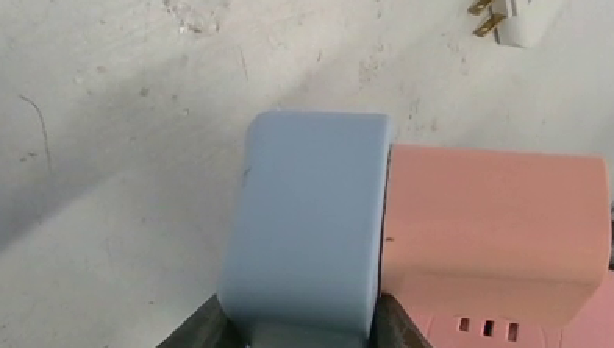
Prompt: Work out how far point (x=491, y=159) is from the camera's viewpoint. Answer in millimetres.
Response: 130 millimetres

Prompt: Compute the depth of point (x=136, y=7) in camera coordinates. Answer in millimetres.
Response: 181 millimetres

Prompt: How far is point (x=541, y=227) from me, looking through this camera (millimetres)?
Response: 123 millimetres

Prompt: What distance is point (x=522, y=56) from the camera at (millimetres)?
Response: 367 millimetres

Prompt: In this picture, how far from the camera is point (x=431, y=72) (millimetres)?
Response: 301 millimetres

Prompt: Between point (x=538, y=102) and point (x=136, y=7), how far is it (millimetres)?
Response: 284 millimetres

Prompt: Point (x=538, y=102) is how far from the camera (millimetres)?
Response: 399 millimetres

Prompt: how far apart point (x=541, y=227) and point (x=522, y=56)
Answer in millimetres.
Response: 264 millimetres

